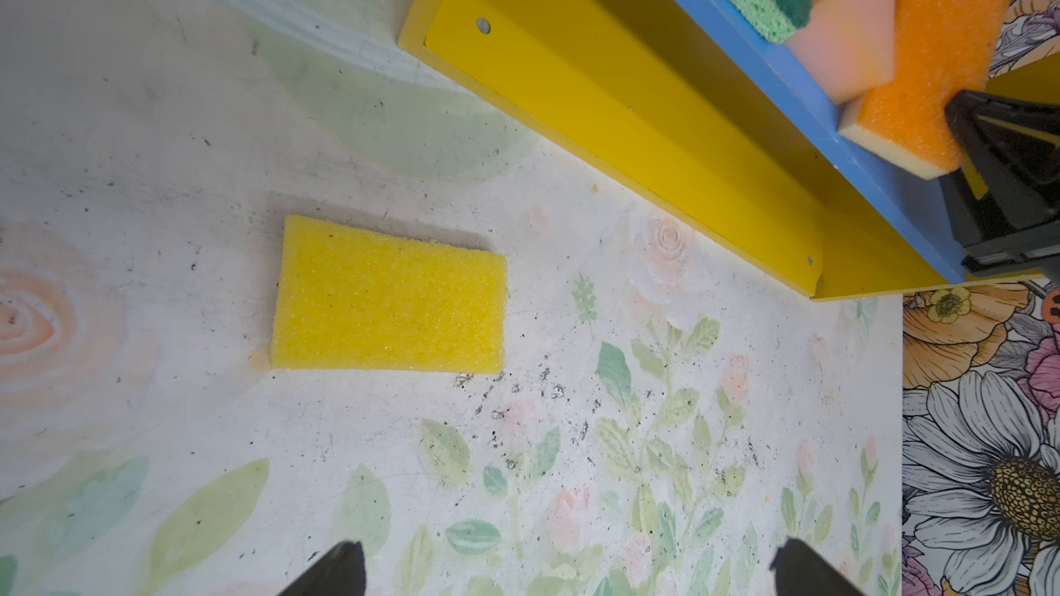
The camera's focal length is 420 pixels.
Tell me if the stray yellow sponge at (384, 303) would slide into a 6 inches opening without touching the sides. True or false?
True.
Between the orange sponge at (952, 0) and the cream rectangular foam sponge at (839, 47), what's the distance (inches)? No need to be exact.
4 inches.
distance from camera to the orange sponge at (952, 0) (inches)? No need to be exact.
10 inches.
